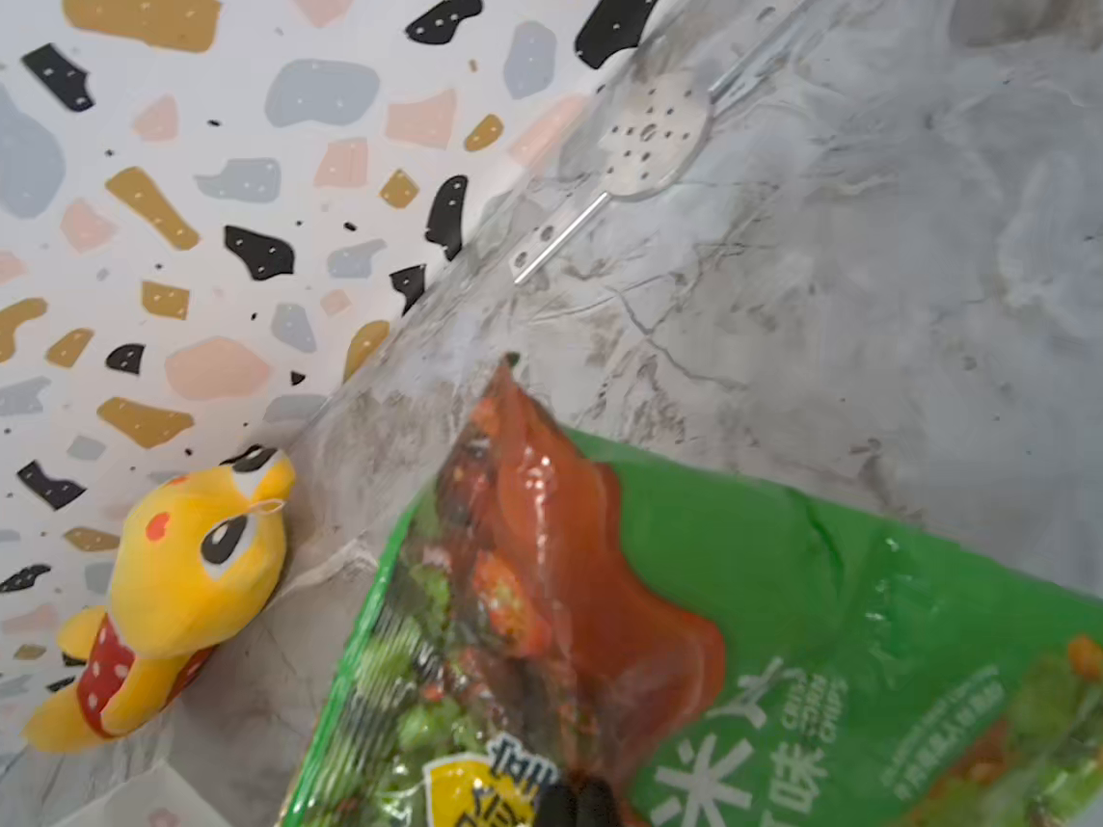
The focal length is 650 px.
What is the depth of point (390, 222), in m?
0.416
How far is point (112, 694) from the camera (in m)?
0.396
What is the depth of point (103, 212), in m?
0.355
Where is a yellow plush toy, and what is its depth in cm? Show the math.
Location: (201, 553)
Edges: (84, 748), (264, 447)
Apparent size = √((264 - 84)² + (748 - 447)²) = 351 px
Actual size ≈ 20.9 cm
Depth = focal length × actual size / apparent size = 650 × 20.9 / 351 = 38.7 cm
